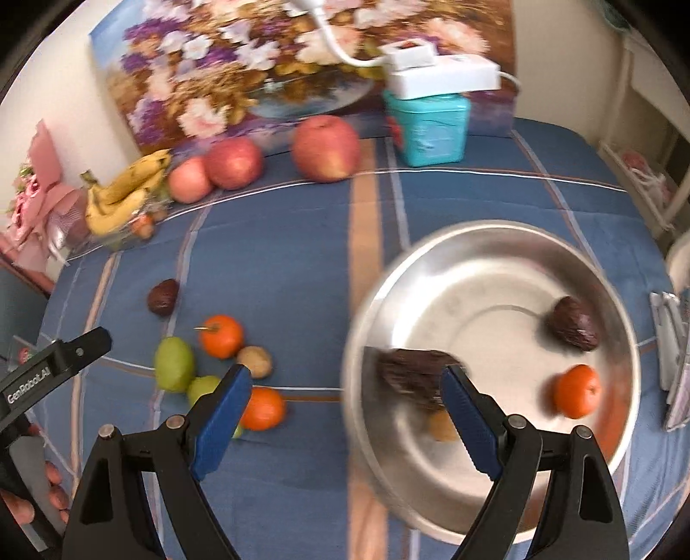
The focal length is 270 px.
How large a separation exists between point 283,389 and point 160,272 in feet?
0.719

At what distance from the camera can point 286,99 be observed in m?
0.260

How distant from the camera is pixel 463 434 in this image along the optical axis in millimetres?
79

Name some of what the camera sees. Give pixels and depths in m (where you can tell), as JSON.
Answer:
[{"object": "metal bowl", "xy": [496, 276], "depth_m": 0.184}, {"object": "wrinkled dark fruit", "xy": [163, 296], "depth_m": 0.221}, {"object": "bananas", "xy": [125, 194]}]

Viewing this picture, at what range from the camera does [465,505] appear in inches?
4.52

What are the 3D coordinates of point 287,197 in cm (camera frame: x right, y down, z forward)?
(-6.1, -10.7, 26.8)

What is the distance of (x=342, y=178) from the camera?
26.0 cm

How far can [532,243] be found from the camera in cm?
16.8

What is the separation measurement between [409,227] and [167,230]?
31.4cm

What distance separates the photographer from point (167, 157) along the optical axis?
0.936 ft

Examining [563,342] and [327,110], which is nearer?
[563,342]

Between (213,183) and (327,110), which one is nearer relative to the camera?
(327,110)

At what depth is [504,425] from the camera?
2.53 inches

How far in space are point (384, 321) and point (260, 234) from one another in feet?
0.511

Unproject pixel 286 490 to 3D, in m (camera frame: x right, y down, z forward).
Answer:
(-0.041, 0.137, 0.146)

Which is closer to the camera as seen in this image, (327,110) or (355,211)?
(355,211)

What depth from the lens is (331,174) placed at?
250 millimetres

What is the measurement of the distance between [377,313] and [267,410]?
9.4 centimetres
